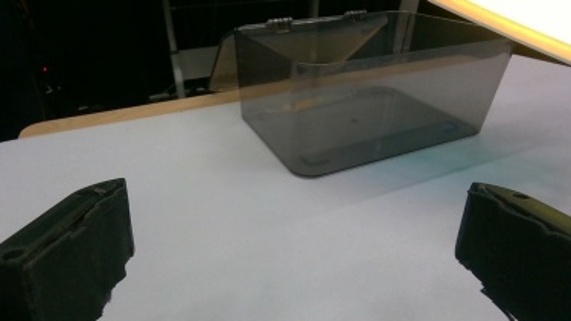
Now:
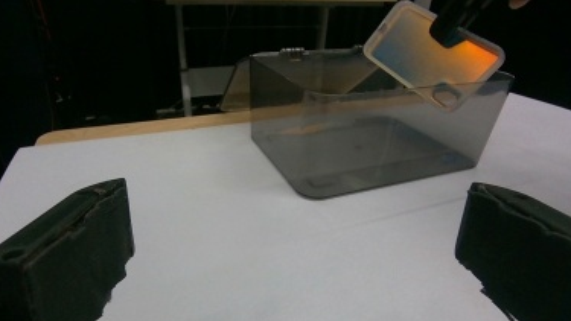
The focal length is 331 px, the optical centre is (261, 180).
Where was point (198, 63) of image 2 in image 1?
[189, 44]
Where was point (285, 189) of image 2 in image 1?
[279, 169]
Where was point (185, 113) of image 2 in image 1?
[178, 97]
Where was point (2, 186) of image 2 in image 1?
out of view
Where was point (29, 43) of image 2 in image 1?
[11, 32]
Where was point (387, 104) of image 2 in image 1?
[383, 72]
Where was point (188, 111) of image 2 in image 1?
[181, 95]
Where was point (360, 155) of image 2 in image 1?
[356, 129]
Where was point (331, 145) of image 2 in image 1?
[325, 119]
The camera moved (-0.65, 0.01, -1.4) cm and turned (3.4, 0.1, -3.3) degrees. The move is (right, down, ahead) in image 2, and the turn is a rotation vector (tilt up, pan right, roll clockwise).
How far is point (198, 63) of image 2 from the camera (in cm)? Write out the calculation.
In image 1: (189, 44)
Lens distortion: small
Without the rotation = (189, 44) rotated by (-3.4, -0.1, 3.3) degrees = (197, 63)
Parallax in x = 197 - 198 = -1 px, too small to triangulate
Estimated depth ~ 172.7 cm
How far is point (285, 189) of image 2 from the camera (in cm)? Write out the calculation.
In image 1: (279, 169)
Lens distortion: small
Without the rotation = (279, 169) rotated by (-3.4, -0.1, 3.3) degrees = (278, 190)
Parallax in x = 278 - 285 = -7 px, too small to triangulate
Estimated depth ~ 31.4 cm
